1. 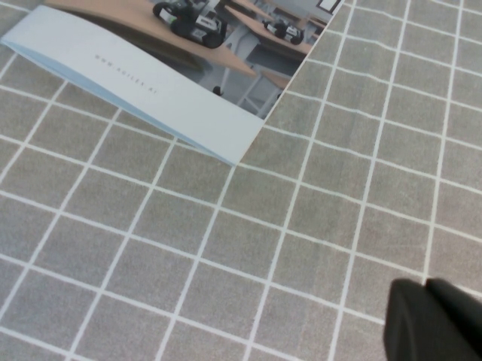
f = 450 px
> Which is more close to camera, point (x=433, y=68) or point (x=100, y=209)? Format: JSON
{"result": "point (x=100, y=209)"}
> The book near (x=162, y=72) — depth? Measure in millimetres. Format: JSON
{"result_mm": 357}
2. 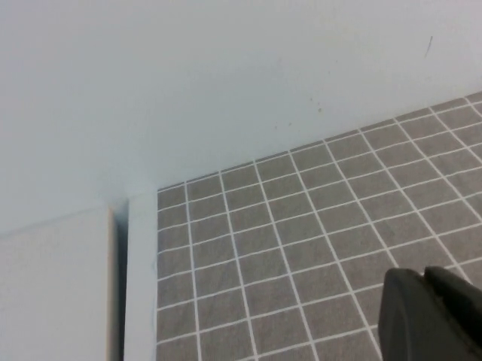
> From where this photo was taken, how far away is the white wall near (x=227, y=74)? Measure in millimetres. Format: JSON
{"result_mm": 539}
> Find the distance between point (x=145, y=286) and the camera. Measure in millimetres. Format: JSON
{"result_mm": 501}
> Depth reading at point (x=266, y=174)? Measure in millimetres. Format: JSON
{"result_mm": 607}
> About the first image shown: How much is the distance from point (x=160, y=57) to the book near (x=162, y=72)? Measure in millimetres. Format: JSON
{"result_mm": 15}
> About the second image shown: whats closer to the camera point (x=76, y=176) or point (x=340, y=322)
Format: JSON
{"result": "point (x=340, y=322)"}
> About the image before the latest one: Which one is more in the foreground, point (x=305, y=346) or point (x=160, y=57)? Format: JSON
{"result": "point (x=305, y=346)"}
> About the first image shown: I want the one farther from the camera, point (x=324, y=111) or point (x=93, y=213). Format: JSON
{"result": "point (x=324, y=111)"}
